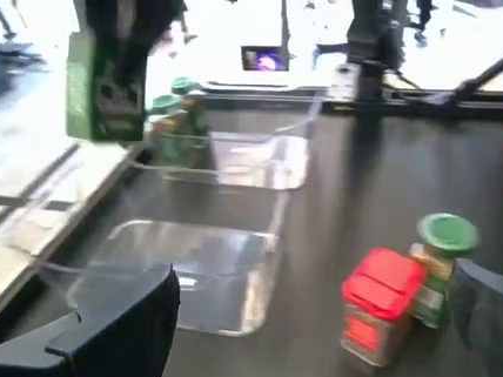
Say someone nudges the green-lidded jar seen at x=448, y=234 straight away from the middle of the picture. Would it slide right or left?
Right
Turning the photo upside down by spinning it 180 degrees, on which side would the green-lidded jar appear, left or right?
Left
